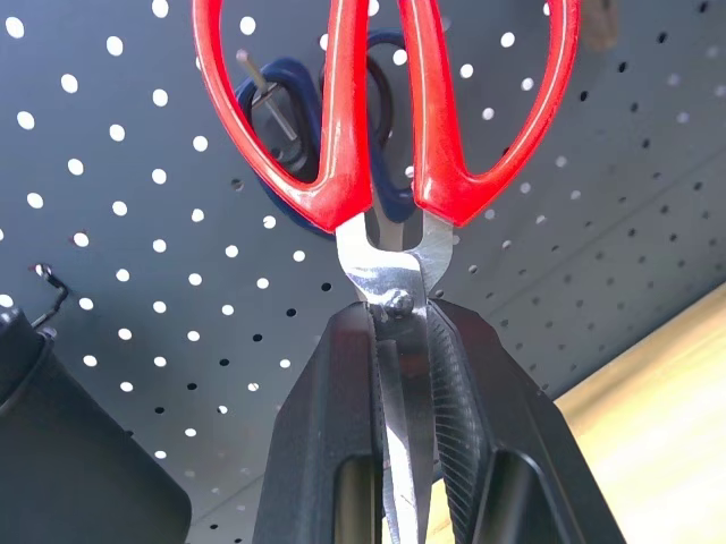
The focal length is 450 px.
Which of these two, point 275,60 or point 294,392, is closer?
point 294,392

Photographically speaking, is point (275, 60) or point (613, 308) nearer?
point (275, 60)

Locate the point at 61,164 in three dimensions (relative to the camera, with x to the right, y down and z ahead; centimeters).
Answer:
(-12.5, -4.6, 18.4)

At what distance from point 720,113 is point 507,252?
0.14 m

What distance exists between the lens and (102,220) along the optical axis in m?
0.20

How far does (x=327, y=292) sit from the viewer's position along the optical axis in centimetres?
23.8

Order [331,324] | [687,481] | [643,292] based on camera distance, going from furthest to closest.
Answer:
[643,292], [687,481], [331,324]

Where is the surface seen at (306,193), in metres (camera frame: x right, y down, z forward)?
(-0.012, -0.017, 0.094)

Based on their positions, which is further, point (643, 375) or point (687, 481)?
point (643, 375)

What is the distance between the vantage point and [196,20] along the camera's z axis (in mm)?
94

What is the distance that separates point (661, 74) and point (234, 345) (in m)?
0.27

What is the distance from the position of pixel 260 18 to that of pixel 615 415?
12.18 inches

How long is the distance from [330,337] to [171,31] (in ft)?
0.51

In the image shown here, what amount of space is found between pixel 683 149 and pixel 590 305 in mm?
107

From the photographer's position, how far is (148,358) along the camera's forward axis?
0.767 ft

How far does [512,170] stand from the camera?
0.325 ft

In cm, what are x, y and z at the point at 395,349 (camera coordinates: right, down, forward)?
(0.7, 1.6, 9.7)

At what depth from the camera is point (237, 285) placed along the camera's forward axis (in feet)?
0.74

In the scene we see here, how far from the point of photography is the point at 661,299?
30.7 centimetres

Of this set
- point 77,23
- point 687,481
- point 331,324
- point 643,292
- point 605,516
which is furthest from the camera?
point 643,292

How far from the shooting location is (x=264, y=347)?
24.6 cm

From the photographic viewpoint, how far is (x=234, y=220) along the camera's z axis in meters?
0.21

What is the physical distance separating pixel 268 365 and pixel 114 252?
0.10m
